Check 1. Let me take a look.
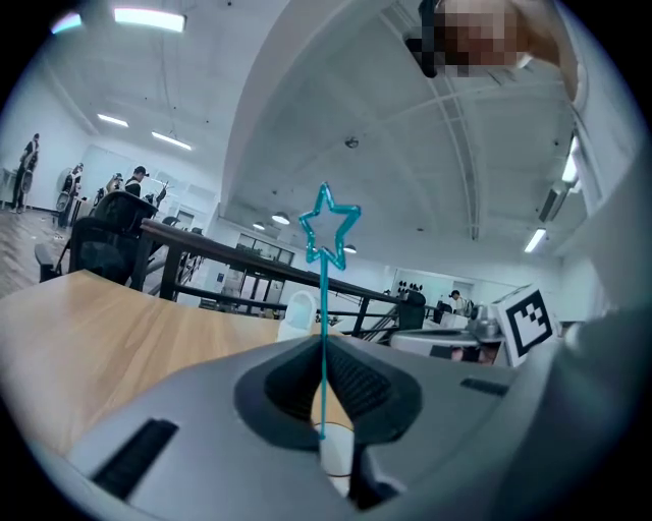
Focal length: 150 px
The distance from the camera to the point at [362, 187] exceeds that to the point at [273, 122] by 1.48 metres.
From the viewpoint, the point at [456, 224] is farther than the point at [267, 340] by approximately 3.34 metres.
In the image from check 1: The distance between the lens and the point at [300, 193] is 4.81 metres.
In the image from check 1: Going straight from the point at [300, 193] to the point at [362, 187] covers 2.11 metres.
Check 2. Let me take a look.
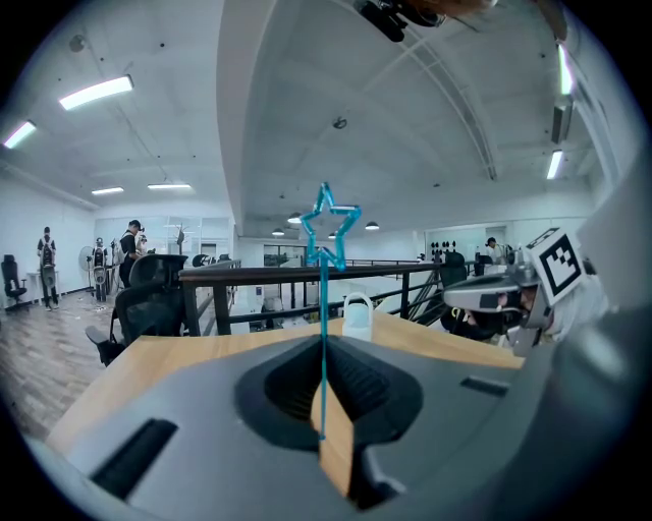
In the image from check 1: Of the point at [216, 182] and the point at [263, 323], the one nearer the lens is the point at [263, 323].
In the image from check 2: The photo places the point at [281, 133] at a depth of 2.44 metres.
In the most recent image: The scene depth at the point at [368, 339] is 0.39 metres.
